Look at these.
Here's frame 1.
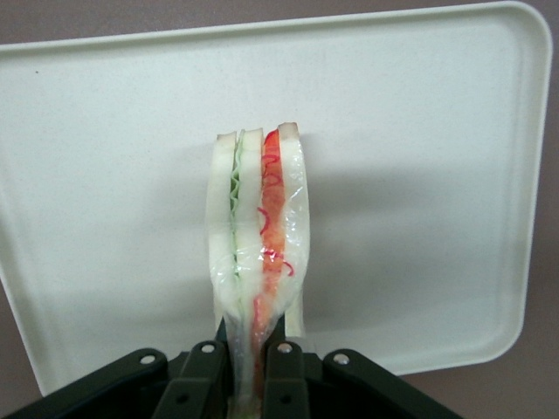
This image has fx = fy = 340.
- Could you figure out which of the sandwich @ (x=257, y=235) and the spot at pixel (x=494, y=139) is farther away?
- The spot at pixel (x=494, y=139).
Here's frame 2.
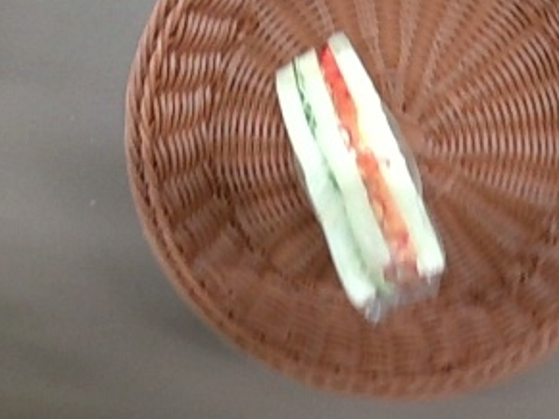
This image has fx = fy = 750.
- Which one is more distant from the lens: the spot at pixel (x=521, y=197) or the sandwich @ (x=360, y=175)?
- The spot at pixel (x=521, y=197).
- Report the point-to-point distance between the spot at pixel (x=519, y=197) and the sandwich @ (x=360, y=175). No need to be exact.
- 13 centimetres.
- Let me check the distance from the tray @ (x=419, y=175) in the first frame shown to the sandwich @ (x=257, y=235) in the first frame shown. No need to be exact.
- 15 centimetres.
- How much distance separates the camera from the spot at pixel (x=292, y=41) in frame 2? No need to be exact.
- 43 centimetres.
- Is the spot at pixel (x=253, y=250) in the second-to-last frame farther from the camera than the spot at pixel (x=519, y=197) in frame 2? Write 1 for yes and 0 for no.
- 0
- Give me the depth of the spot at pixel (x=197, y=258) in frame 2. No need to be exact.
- 44 centimetres.
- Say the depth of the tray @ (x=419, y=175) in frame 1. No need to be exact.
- 24 centimetres.
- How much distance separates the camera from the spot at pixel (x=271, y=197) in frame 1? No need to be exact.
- 17 centimetres.
